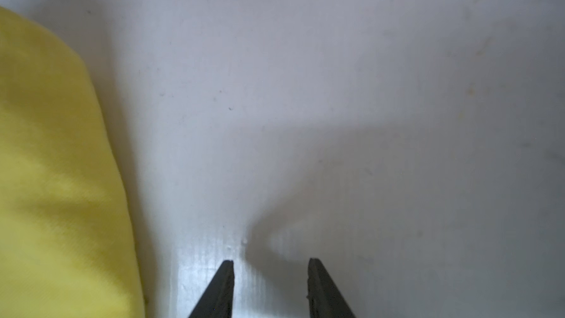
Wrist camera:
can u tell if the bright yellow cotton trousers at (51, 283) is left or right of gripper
left
